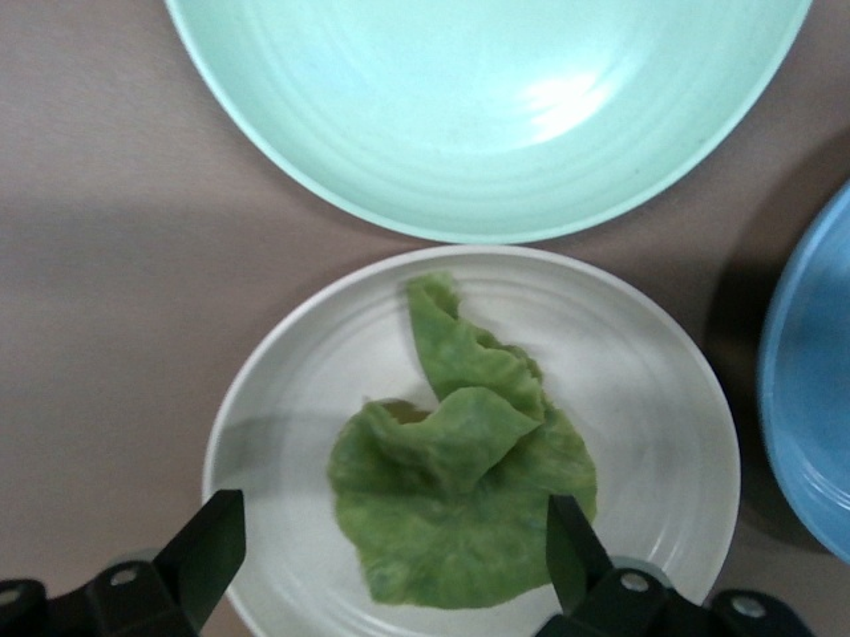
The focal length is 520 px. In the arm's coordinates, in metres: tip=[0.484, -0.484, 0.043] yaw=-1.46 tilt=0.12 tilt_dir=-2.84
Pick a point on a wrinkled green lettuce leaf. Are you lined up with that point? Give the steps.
Wrinkled green lettuce leaf: pixel (444, 490)
Going straight down, the gripper lands at: (400, 467)
Error right in the image ≈ 0.016 m
Error up in the image ≈ -0.009 m
Image right, in the arm's axes = (cos(yaw), sin(yaw)) = (cos(-1.46), sin(-1.46)) = (0.111, -0.994)
Image up, in the arm's axes = (-sin(yaw), cos(yaw)) = (0.994, 0.111)
Move = error right × image right + error up × image up = 0.016 × (0.111, -0.994) + (-0.009) × (0.994, 0.111) = (-0.007, -0.017) m
Target = tip + move = (0.484, -0.484) + (-0.007, -0.017) = (0.477, -0.501) m
Distance to move = √((-0.007)² + (-0.017)²) = 0.018 m
Lined up (within 0.02 m)? 0.018 < 0.02, so yes
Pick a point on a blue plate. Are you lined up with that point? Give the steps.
Blue plate: pixel (804, 357)
Going straight down, the gripper lands at: (400, 467)
Error right in the image ≈ 0.155 m
Error up in the image ≈ 0.039 m
Image right, in the arm's axes = (cos(yaw), sin(yaw)) = (cos(-1.46), sin(-1.46)) = (0.111, -0.994)
Image up, in the arm's axes = (-sin(yaw), cos(yaw)) = (0.994, 0.111)
Move = error right × image right + error up × image up = 0.155 × (0.111, -0.994) + 0.039 × (0.994, 0.111) = (0.056, -0.150) m
Target = tip + move = (0.484, -0.484) + (0.056, -0.150) = (0.540, -0.634) m
Distance to move = √(0.056² + (-0.150)²) = 0.160 m
Lined up (within 0.02 m)? 0.160 ≥ 0.02, so no
